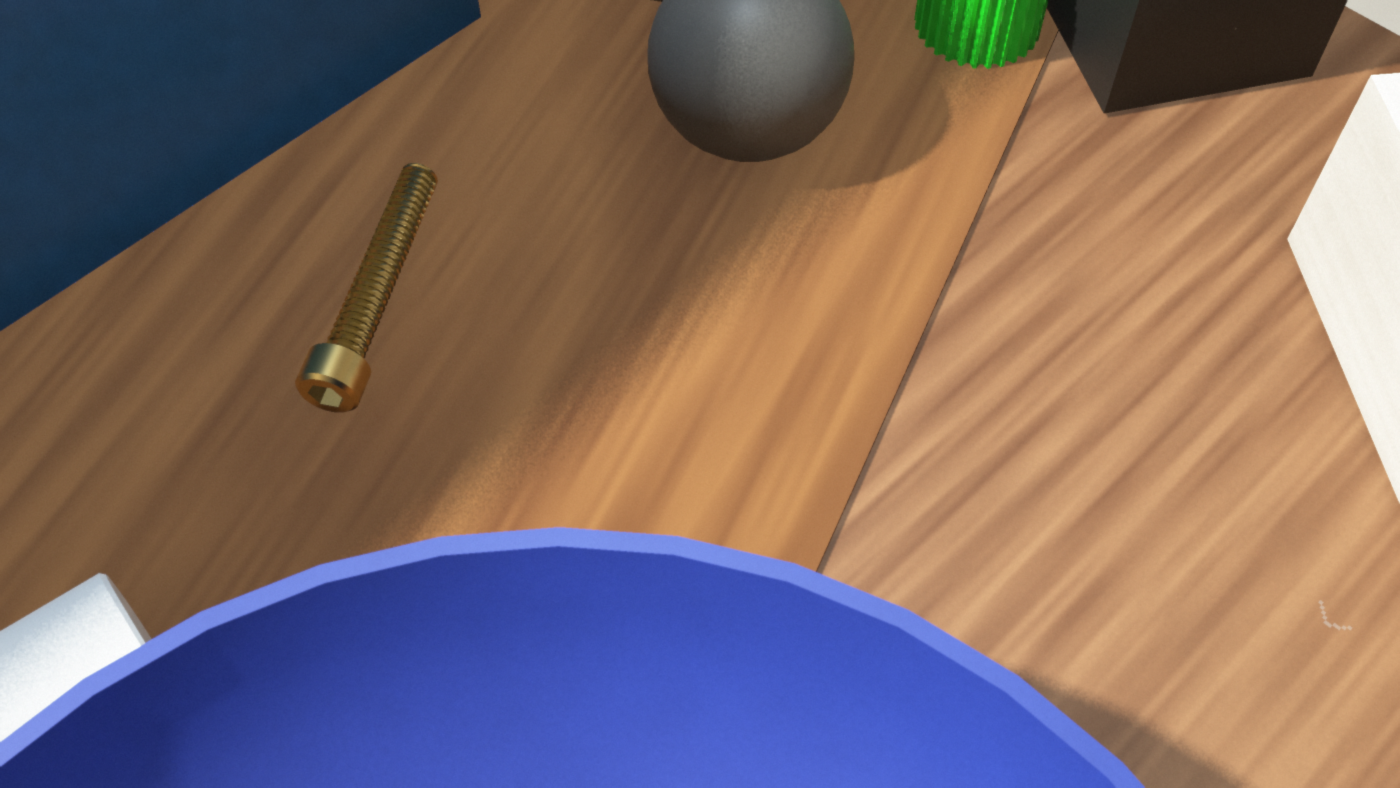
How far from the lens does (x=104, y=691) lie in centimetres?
19.4

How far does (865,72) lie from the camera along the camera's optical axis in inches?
13.02

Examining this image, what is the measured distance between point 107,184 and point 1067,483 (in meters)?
0.20

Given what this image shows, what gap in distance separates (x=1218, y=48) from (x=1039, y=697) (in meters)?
0.18

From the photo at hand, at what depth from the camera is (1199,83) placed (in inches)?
12.69

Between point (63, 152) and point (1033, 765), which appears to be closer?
point (1033, 765)

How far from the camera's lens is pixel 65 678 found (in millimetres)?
222

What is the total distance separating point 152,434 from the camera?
0.909 feet

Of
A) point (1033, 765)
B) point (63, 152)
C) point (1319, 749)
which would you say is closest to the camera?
point (1033, 765)

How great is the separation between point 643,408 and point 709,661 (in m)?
0.08

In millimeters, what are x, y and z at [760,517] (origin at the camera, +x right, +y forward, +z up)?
(11, 267, -23)

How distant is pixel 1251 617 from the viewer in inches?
10.12

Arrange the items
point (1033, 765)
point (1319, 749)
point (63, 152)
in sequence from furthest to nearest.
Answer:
point (63, 152) > point (1319, 749) > point (1033, 765)

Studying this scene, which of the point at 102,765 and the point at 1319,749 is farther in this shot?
the point at 1319,749

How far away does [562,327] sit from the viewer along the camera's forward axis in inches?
11.45

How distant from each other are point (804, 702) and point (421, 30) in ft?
0.62

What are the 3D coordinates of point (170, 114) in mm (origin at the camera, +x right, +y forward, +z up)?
(-105, 290, 55)

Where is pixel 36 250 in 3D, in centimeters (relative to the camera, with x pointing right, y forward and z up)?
(-13.0, 28.5, 2.8)

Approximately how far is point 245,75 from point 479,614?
143 mm

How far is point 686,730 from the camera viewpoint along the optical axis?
218mm

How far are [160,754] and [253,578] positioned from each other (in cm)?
6.0

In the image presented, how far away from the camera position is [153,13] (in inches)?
10.74

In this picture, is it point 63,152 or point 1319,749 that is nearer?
point 1319,749
